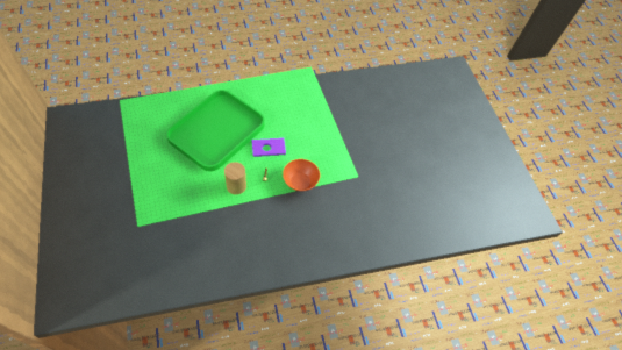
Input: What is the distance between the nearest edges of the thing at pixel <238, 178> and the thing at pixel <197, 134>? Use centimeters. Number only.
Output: 4.6
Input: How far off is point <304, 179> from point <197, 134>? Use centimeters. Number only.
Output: 31.7
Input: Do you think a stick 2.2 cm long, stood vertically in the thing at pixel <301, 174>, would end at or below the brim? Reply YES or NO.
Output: YES
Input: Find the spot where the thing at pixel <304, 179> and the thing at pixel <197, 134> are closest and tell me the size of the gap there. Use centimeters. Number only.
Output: 13.7
